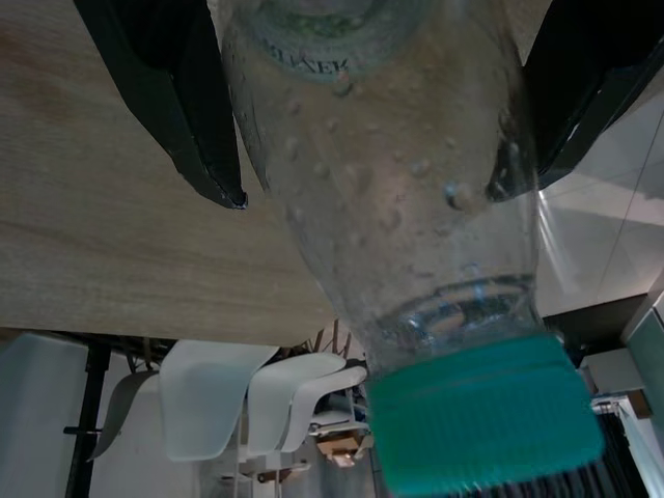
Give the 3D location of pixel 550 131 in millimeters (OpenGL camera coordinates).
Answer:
(41, 23, -77)

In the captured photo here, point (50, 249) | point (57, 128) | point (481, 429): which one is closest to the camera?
point (481, 429)

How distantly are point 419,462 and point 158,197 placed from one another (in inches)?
11.69

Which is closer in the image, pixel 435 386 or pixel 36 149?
pixel 435 386

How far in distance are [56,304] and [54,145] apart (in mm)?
259

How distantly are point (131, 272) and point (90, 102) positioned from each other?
8.20 inches

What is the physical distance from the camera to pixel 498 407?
0.195 ft

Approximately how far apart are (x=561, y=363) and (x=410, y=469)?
0.093 ft

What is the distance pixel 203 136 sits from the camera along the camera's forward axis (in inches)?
3.09

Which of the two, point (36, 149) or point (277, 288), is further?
point (277, 288)

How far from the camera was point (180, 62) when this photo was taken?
0.066 metres

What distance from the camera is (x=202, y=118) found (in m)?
0.077

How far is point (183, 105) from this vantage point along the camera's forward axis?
0.069m

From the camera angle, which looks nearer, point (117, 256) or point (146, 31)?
point (146, 31)

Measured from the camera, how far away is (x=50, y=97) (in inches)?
8.95

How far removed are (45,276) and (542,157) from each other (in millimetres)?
447

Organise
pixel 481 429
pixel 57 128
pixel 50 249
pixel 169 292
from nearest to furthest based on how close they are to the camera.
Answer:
1. pixel 481 429
2. pixel 57 128
3. pixel 50 249
4. pixel 169 292

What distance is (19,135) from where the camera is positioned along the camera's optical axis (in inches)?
9.73

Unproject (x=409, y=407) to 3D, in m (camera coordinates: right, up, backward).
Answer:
(0.012, -0.024, -0.064)

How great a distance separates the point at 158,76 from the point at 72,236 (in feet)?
1.103

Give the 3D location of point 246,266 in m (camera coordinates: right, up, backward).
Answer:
(-0.087, -0.011, -0.417)

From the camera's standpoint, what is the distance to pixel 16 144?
253 mm

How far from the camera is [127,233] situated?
0.347 meters
